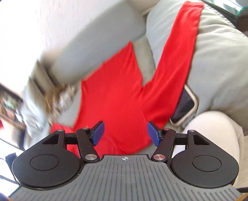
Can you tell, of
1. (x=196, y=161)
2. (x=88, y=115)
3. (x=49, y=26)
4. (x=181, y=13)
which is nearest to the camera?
(x=196, y=161)

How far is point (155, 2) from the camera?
547 mm

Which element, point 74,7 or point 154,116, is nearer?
point 154,116

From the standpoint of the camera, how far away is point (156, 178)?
0.042 metres

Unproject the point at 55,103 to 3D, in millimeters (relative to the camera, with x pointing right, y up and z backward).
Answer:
(-564, -40, -793)

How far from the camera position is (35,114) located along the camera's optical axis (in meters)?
0.972

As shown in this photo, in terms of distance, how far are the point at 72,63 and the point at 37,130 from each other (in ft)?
3.238

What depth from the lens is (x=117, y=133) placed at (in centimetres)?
32.6

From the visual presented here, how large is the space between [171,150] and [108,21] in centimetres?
71.5

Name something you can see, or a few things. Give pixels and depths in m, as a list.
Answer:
- shirt (114, 99): 0.436 m

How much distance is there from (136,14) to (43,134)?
4.162ft

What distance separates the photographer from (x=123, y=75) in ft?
1.605

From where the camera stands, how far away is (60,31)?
2.271ft

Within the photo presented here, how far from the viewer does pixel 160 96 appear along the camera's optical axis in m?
0.296

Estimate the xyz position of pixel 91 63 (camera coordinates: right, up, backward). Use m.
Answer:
(-0.254, 0.245, -0.764)

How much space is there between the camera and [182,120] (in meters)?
0.241

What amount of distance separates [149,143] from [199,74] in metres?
0.201

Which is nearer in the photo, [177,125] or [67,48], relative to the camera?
[177,125]
